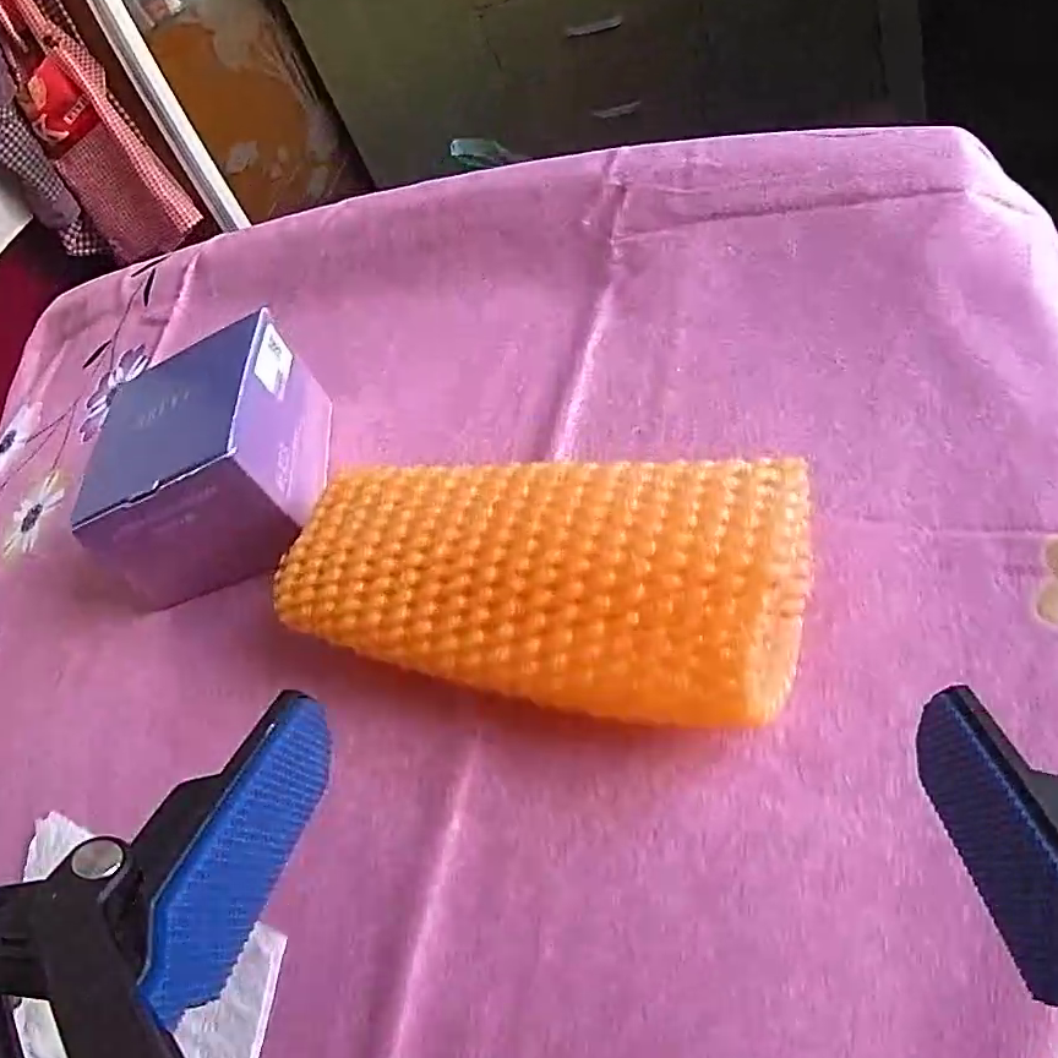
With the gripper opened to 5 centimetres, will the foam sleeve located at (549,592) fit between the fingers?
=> No.
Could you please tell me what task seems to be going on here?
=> The gripper appears to be reaching towards an orange netted foam sleeve on the table, perhaps to pick it up.
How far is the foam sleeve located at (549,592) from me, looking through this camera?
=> Looks like 17.3 centimetres.
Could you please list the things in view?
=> Orange foam sleeve, purple box, pink floral tablecloth, blue-padded gripper, white paper, checked fabric, cabinet
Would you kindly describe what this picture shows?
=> An open gripper with blue pads is over a table with a pink floral cloth, where an orange netted foam sleeve lies beside a purple box, with checked fabric and a cabinet in the background.
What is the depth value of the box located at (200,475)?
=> 20.3 centimetres.
